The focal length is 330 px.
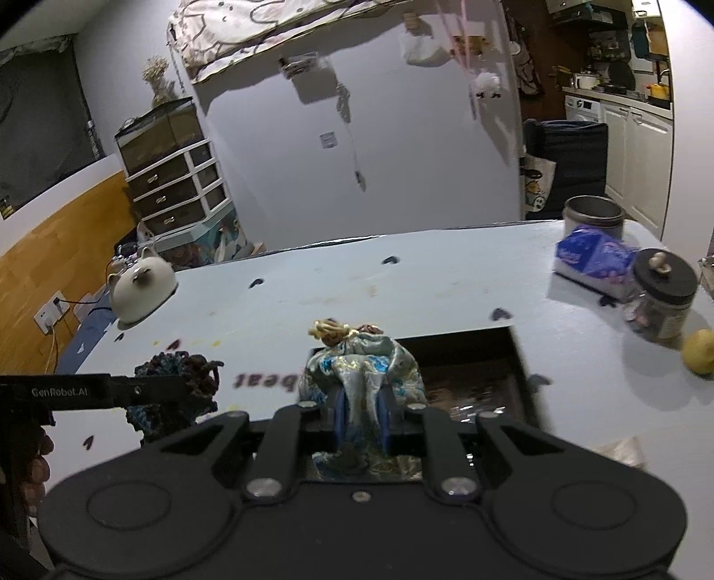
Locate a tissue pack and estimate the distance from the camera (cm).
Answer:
(589, 259), 38.3 cm

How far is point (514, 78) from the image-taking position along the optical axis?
865mm

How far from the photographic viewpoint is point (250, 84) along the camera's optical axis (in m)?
0.981

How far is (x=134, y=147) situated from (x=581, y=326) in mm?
1494

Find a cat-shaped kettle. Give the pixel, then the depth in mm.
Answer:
(140,285), 618 mm

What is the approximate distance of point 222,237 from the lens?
1235 mm

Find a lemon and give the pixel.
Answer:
[700,350]

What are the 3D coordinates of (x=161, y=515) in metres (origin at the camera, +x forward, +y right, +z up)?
(0.041, -0.035, -0.035)

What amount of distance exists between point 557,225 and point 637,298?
0.288 meters

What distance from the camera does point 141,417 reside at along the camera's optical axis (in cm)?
18.1

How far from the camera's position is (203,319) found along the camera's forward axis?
574 mm

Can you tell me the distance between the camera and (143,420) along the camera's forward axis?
0.181 metres

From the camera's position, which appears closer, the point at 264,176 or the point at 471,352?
the point at 471,352

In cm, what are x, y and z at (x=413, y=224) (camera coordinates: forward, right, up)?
(126.4, 19.4, 33.4)

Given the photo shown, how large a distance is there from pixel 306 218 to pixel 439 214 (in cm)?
53.7

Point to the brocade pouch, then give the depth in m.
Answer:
[363, 370], 0.126 m

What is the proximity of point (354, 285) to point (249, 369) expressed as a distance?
0.215m

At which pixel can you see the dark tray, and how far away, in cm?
[473,379], 32.3 cm

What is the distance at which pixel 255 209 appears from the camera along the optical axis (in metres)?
1.333

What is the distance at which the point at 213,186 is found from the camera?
1.167 m

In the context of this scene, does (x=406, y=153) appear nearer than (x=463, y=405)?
No

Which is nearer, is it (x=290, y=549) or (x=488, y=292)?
(x=290, y=549)

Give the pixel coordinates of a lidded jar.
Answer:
(662, 294)
